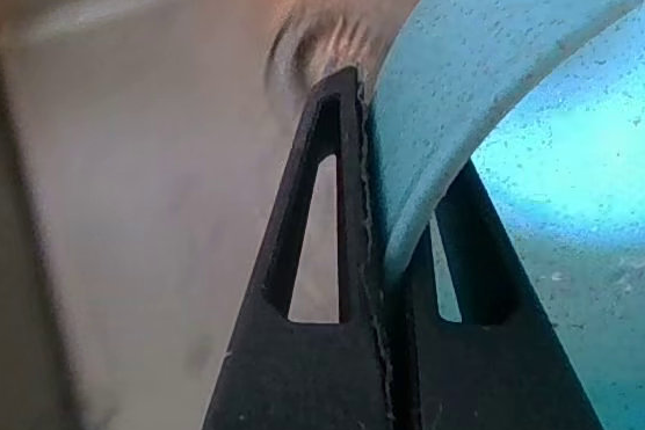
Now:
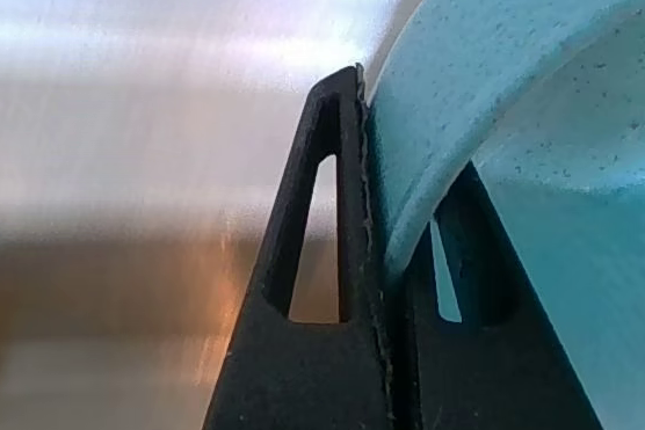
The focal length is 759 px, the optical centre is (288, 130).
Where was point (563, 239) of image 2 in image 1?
out of view
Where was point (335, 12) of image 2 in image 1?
out of view
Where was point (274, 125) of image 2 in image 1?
out of view
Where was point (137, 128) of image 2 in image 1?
out of view
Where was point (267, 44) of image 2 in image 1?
out of view
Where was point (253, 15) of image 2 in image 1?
out of view
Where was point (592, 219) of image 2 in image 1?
out of view
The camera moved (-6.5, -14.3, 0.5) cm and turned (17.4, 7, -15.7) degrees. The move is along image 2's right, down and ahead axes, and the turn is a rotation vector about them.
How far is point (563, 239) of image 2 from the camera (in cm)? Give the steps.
Match in image 1: out of view, so can't triangulate
Depth by eye ≈ 17.7 cm
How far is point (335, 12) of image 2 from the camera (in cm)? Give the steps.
Match in image 1: out of view, so can't triangulate
Depth by eye ≈ 45.3 cm
